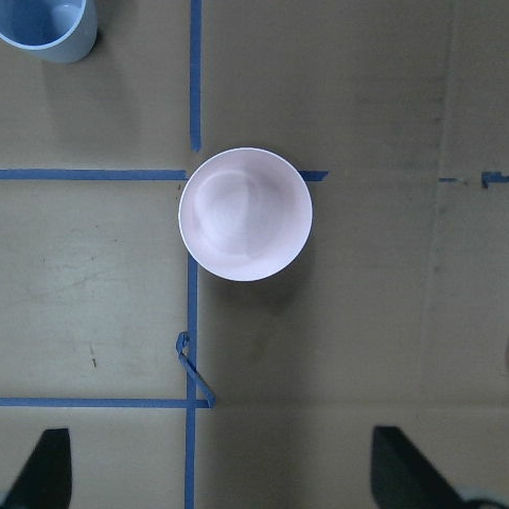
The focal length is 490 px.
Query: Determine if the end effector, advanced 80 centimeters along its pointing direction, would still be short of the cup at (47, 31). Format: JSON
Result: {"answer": false}
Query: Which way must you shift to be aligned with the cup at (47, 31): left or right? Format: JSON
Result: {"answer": "left"}
